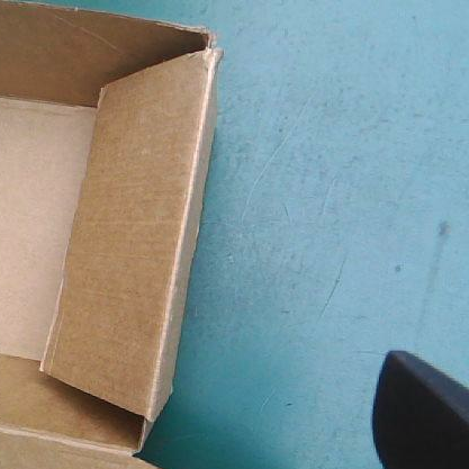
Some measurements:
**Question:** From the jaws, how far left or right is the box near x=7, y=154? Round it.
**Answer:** 11 cm to the left

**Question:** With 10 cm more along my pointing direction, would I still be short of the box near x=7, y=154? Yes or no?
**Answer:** Yes

